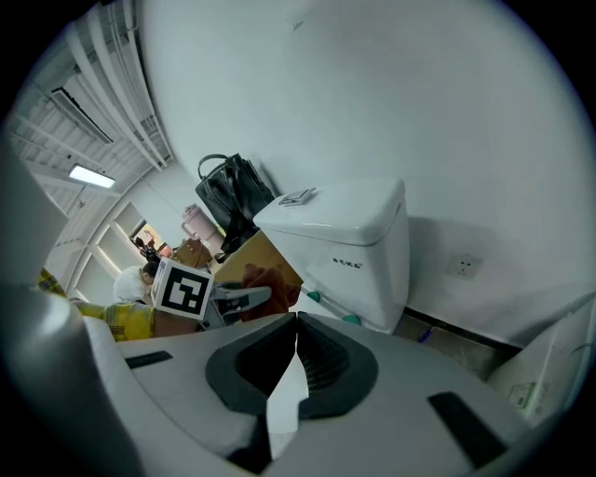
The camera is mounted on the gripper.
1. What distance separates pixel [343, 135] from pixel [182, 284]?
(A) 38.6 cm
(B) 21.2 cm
A
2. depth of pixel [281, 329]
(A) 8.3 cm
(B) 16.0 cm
A
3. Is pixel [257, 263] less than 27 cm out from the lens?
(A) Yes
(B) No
B
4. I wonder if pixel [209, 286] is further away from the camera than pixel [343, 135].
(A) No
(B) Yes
A
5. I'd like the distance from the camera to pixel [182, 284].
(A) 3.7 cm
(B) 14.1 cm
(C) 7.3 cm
B
